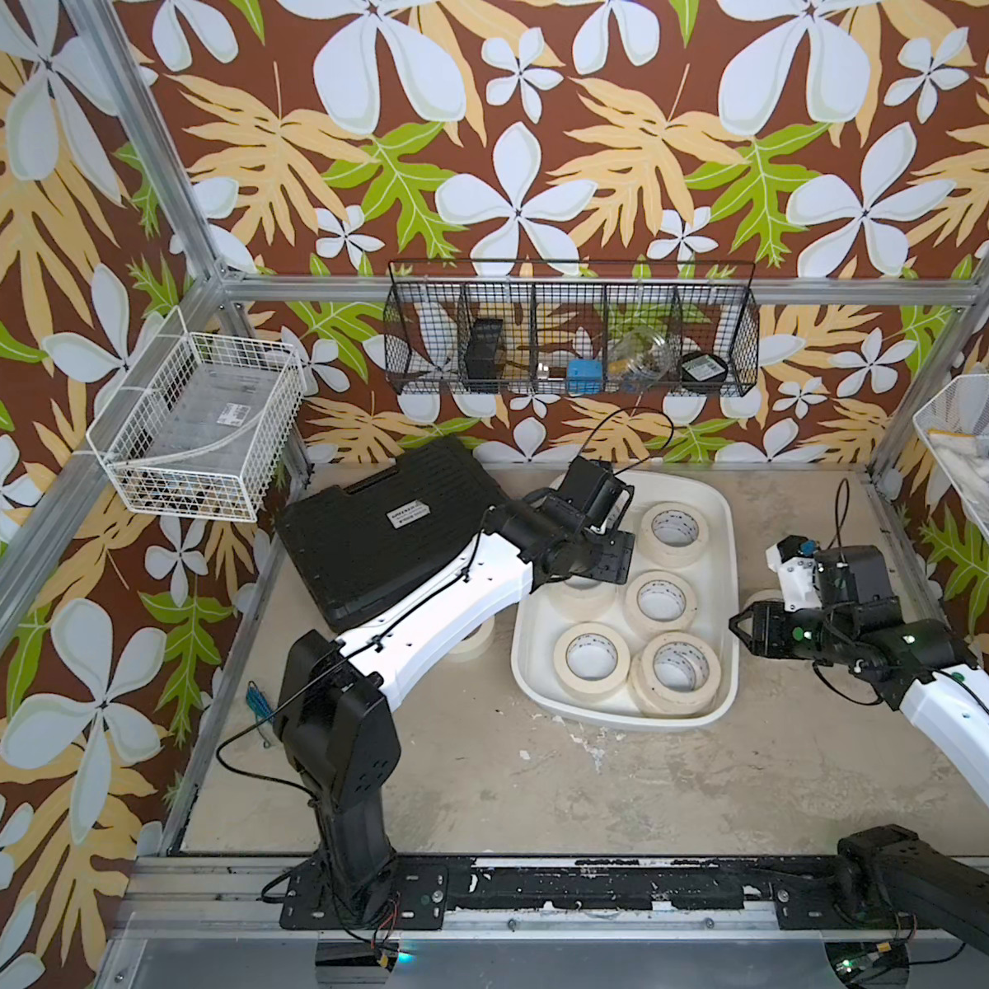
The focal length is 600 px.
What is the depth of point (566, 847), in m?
0.80
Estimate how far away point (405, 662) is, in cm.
47.7
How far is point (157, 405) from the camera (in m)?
0.77
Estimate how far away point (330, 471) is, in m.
1.26
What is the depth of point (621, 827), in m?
0.81
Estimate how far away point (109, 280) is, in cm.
74.7
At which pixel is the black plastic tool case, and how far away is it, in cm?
(422, 508), 106.8 cm
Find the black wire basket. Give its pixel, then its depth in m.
(691, 328), 1.004 m
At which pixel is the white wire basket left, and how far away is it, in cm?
(204, 425), 80.2 cm
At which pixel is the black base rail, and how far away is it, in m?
(738, 893), 0.758 m
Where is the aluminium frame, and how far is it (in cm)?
(278, 943), 72.1 cm
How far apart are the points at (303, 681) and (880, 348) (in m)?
1.07
